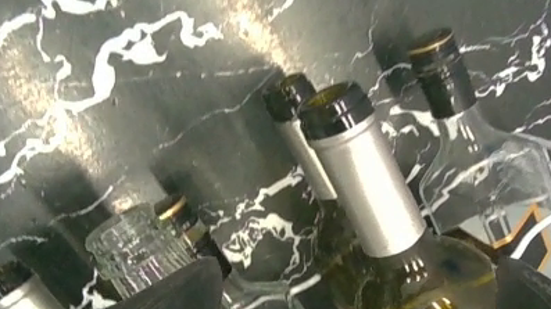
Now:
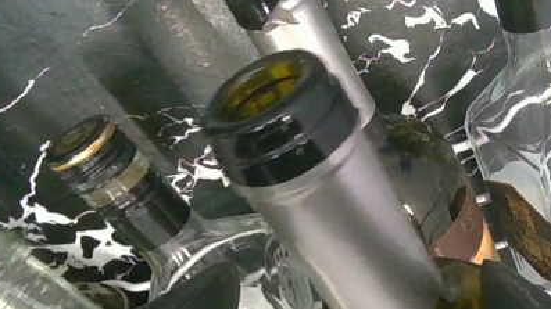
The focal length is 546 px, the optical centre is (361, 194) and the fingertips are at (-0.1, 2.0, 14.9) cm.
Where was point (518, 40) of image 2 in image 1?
[444, 124]
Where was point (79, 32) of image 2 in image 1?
[151, 149]
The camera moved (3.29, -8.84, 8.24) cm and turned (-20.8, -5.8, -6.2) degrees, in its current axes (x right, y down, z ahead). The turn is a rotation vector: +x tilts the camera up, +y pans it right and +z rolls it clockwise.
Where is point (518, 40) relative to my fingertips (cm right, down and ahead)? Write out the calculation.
Same point in image 1: (444, 124)
Lens distortion: small
With the camera's turn undone = (444, 124) rotated by (20.8, 5.8, 6.2) degrees = (536, -87)
Parallax in y = -87 - 40 = -127 px
Pixels from centre = -87 - 194 = -281 px
Depth = (focal length * move down - pixels from centre * move ahead) / parallax = (546 * (-8.84) - (-281) * 8.24) / (-127) = (-4826.64 - (-2315.44)) / (-127) = -2511.2 / (-127) = 19.8 cm
Right of the camera = (x - centre x) * depth / focal length = (518 - 361) * 19.8 / 546 = 5.7 cm
Down from the camera = (y - centre y) * depth / focal length = (40 - 194) * 19.8 / 546 = -5.6 cm
From the fingertips = (right, down, depth) - fingertips = (5.7, -5.6, 19.8) - (-0.1, 2.0, 14.9) = (5.8, -7.6, 4.9) cm
Between the fingers? no
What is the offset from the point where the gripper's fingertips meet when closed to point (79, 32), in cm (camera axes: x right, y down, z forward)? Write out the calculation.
Same point in image 1: (151, 149)
Lens distortion: small
With the camera's turn undone = (151, 149) rotated by (20.8, 5.8, 6.2) degrees = (211, -83)
Parallax in x = 211 - 79 = 132 px
Pixels from centre = 211 - 361 = -150 px
Depth = (focal length * move right - pixels from centre * move ahead) / parallax = (546 * 3.29 - (-150) * 8.24) / 132 = (1796.34 - (-1236)) / 132 = 3032.34 / 132 = 23.0 cm
Right of the camera = (x - centre x) * depth / focal length = (79 - 361) * 23.0 / 546 = -11.9 cm
Down from the camera = (y - centre y) * depth / focal length = (32 - 194) * 23.0 / 546 = -6.8 cm
From the fingertips = (right, down, depth) - fingertips = (-11.9, -6.8, 23.0) - (-0.1, 2.0, 14.9) = (-11.8, -8.8, 8.1) cm
Between the fingers? no
